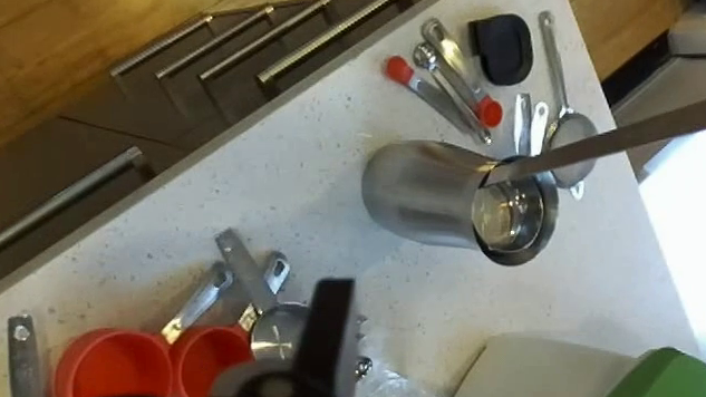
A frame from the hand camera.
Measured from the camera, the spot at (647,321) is 88.2 cm away.
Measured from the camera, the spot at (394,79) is 68.9 cm away.
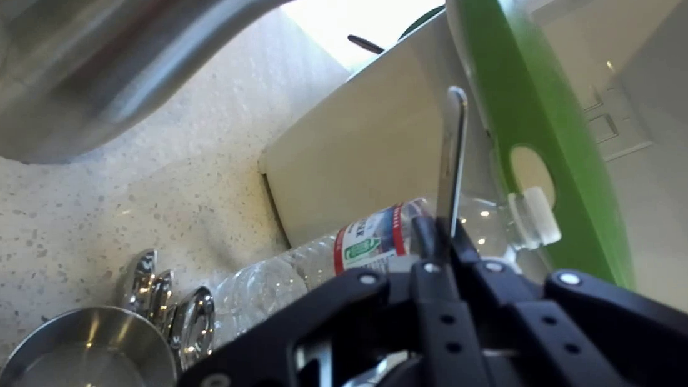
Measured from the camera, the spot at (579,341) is 8.9 cm away.
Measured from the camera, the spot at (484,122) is 26.2 cm away.
